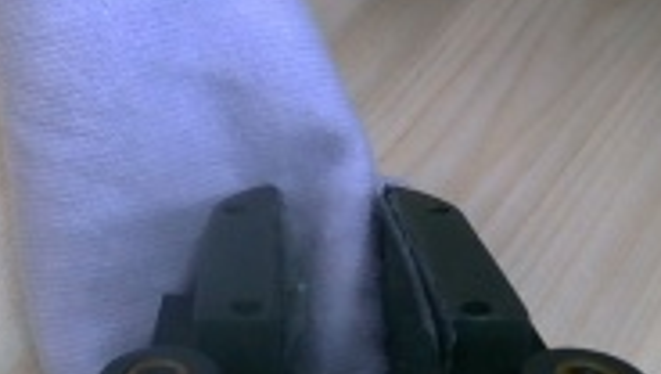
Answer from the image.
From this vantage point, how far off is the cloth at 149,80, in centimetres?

Approximately 9 cm.

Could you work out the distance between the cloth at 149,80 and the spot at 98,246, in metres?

Best guess: 0.02 m.

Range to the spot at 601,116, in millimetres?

The spot at 601,116 sits about 178 mm away.

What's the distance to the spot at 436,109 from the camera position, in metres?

Roughly 0.16 m from the viewpoint.

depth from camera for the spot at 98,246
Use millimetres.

The depth is 89 mm.

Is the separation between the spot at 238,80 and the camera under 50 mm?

No

